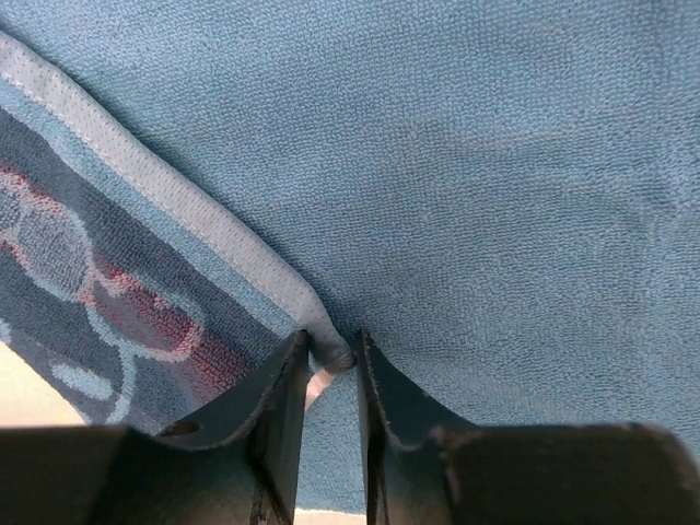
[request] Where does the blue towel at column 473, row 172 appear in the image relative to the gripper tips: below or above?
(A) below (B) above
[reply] (B) above
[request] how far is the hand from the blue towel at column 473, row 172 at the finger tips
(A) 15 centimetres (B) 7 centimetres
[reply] (B) 7 centimetres
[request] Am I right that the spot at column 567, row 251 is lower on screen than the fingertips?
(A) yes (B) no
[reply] (B) no
